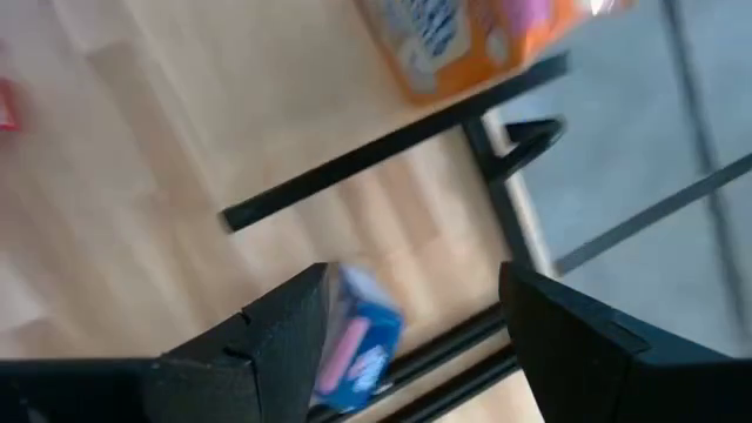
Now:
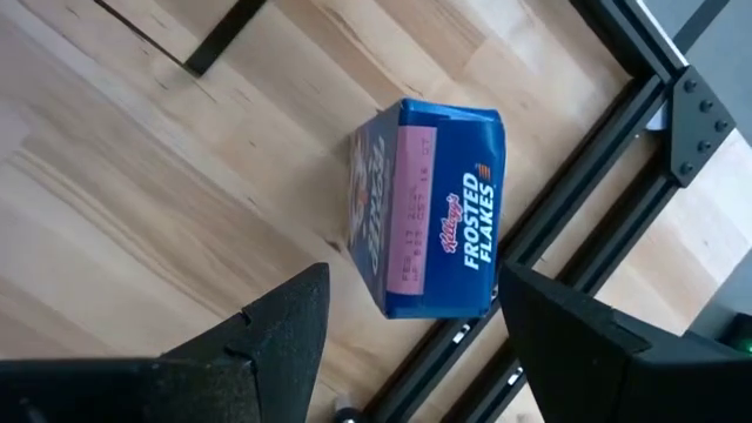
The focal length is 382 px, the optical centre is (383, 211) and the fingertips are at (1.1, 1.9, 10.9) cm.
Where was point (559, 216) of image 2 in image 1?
[441, 357]
